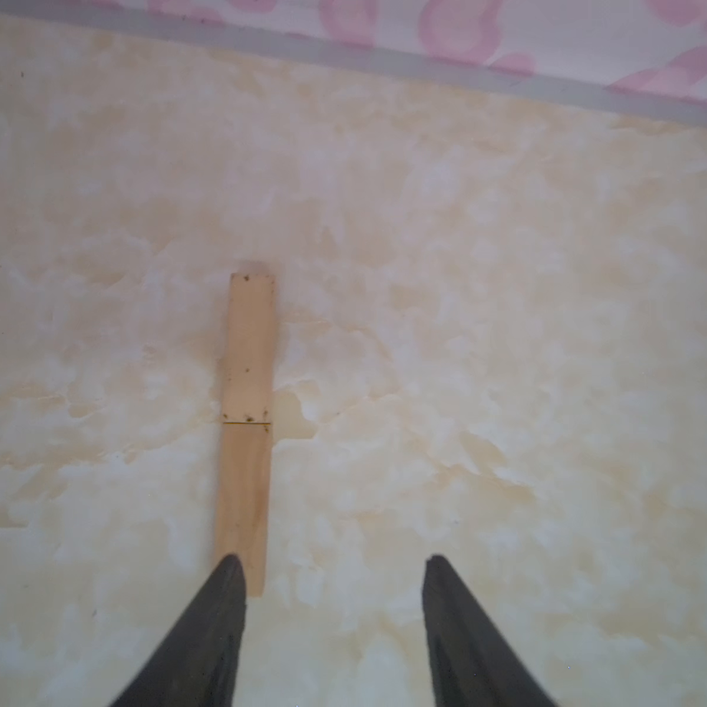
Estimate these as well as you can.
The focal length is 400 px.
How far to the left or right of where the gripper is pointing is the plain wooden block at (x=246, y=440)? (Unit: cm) 4.5 centimetres left
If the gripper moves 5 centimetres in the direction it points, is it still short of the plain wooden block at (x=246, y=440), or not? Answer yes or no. Yes
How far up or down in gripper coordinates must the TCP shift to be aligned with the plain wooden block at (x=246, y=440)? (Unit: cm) 4.1 centimetres down
